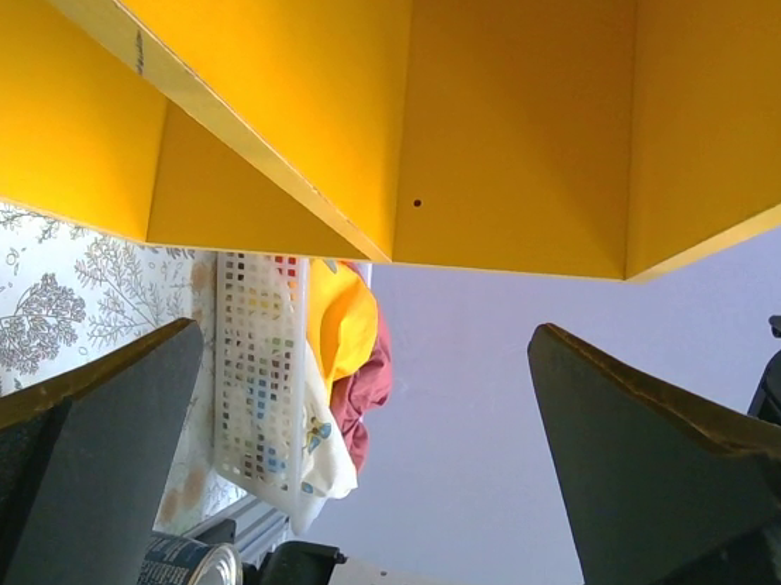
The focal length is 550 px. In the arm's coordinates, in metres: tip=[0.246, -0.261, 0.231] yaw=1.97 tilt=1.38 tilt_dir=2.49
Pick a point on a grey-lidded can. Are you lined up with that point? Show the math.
Grey-lidded can: at (182, 568)
Going straight down, the gripper lands: left of the picture
Offset right in the picture ≈ 0.071 m
Offset up in the picture ≈ -0.202 m
Picture right, in the arm's axes = (cos(yaw), sin(yaw)) = (cos(1.97), sin(1.97)) = (-0.389, 0.921)
Picture up, in the arm's axes = (-sin(yaw), cos(yaw)) = (-0.921, -0.389)
Move = offset right · picture right + offset up · picture up = 0.071 · (-0.389, 0.921) + (-0.202) · (-0.921, -0.389) = (0.158, 0.144) m
Target = tip + move = (0.246, -0.261) + (0.158, 0.144) = (0.404, -0.117) m
Distance to move = √(0.158² + 0.144²) = 0.214 m
Lined up (within 0.02 m)? 0.214 ≥ 0.02, so no
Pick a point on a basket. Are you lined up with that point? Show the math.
Basket: at (261, 288)
Going straight down, the gripper lands: left of the picture
Offset right in the picture ≈ 0.294 m
Offset up in the picture ≈ -0.124 m
Picture right, in the arm's axes = (cos(yaw), sin(yaw)) = (cos(1.97), sin(1.97)) = (-0.389, 0.921)
Picture up, in the arm's axes = (-sin(yaw), cos(yaw)) = (-0.921, -0.389)
Move = offset right · picture right + offset up · picture up = 0.294 · (-0.389, 0.921) + (-0.124) · (-0.921, -0.389) = (0.000, 0.319) m
Target = tip + move = (0.246, -0.261) + (0.000, 0.319) = (0.246, 0.058) m
Distance to move = √(0.000² + 0.319²) = 0.319 m
Lined up (within 0.02 m)? 0.319 ≥ 0.02, so no
